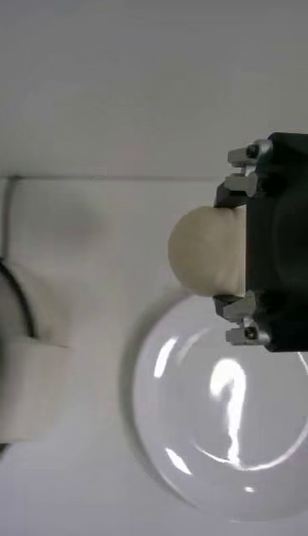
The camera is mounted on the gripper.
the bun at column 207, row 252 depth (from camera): 22 centimeters.
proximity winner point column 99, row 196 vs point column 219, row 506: Point column 219, row 506.
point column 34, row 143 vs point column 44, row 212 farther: Point column 44, row 212.
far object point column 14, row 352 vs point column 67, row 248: Point column 67, row 248.
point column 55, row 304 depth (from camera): 45 centimeters.
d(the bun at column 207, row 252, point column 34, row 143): 34 centimeters.
